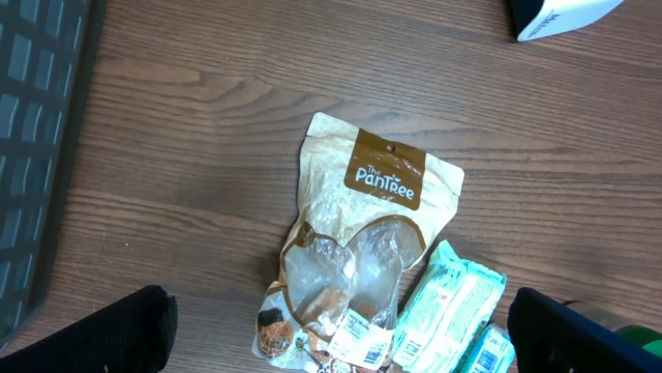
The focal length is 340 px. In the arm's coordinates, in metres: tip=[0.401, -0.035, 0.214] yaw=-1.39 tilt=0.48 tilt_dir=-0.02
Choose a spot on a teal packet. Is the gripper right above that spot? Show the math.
Teal packet: pixel (451, 304)
Spot straight below the gripper: (307, 229)
Offset right in the image ≈ 0.130 m
Offset up in the image ≈ -0.068 m
Image right, in the arm's axes = (cos(yaw), sin(yaw)) = (cos(-1.39), sin(-1.39)) = (0.180, -0.984)
Image up, in the arm's axes = (-sin(yaw), cos(yaw)) = (0.984, 0.180)
Move = offset right × image right + offset up × image up = 0.130 × (0.180, -0.984) + (-0.068) × (0.984, 0.180) = (-0.044, -0.140) m
Target = tip + move = (0.401, -0.035) + (-0.044, -0.140) = (0.357, -0.175) m
Length of the move = √((-0.044)² + (-0.140)²) = 0.147 m
Lined up (within 0.02 m)? 0.147 ≥ 0.02, so no
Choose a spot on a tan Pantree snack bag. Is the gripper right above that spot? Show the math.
Tan Pantree snack bag: pixel (380, 190)
Spot straight below the gripper: (307, 229)
Offset right in the image ≈ 0.060 m
Offset up in the image ≈ 0.034 m
Image right, in the arm's axes = (cos(yaw), sin(yaw)) = (cos(-1.39), sin(-1.39)) = (0.180, -0.984)
Image up, in the arm's axes = (-sin(yaw), cos(yaw)) = (0.984, 0.180)
Move = offset right × image right + offset up × image up = 0.060 × (0.180, -0.984) + 0.034 × (0.984, 0.180) = (0.044, -0.053) m
Target = tip + move = (0.401, -0.035) + (0.044, -0.053) = (0.445, -0.088) m
Length of the move = √(0.044² + (-0.053)²) = 0.069 m
Lined up (within 0.02 m)? 0.069 ≥ 0.02, so no
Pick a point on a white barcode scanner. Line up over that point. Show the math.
White barcode scanner: pixel (545, 17)
Spot straight below the gripper: (307, 229)
Offset right in the image ≈ 0.202 m
Offset up in the image ≈ 0.185 m
Image right, in the arm's axes = (cos(yaw), sin(yaw)) = (cos(-1.39), sin(-1.39)) = (0.180, -0.984)
Image up, in the arm's axes = (-sin(yaw), cos(yaw)) = (0.984, 0.180)
Move = offset right × image right + offset up × image up = 0.202 × (0.180, -0.984) + 0.185 × (0.984, 0.180) = (0.218, -0.165) m
Target = tip + move = (0.401, -0.035) + (0.218, -0.165) = (0.619, -0.200) m
Length of the move = √(0.218² + (-0.165)²) = 0.273 m
Lined up already (within 0.02 m)? 0.273 ≥ 0.02, so no
